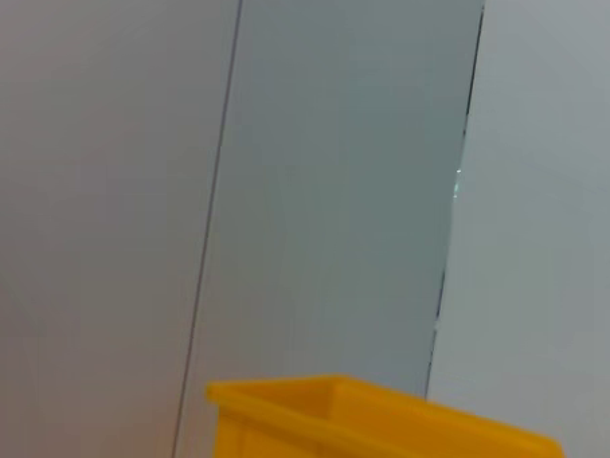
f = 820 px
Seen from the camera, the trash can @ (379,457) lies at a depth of 447 mm.
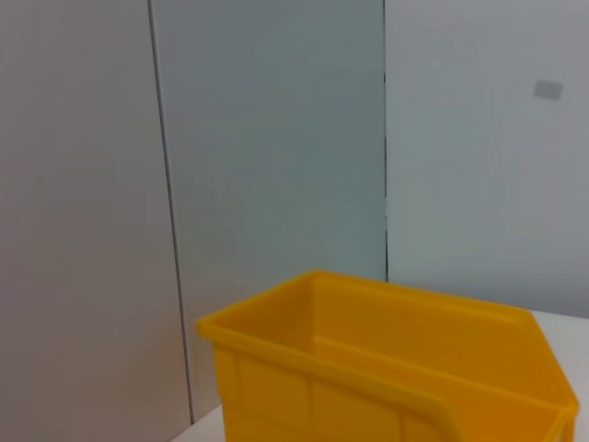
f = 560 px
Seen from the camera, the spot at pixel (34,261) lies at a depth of 351 mm.
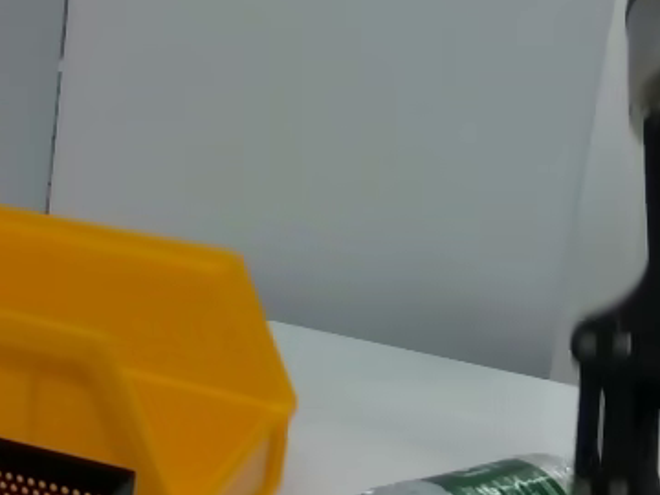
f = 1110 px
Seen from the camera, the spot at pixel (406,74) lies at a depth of 827 mm.
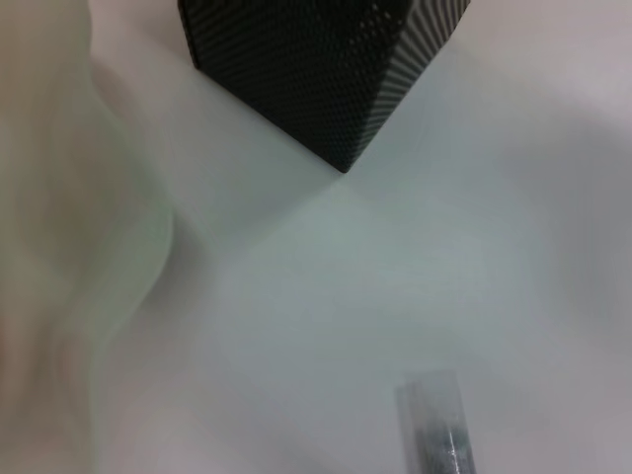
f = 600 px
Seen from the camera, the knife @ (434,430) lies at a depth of 207 mm.
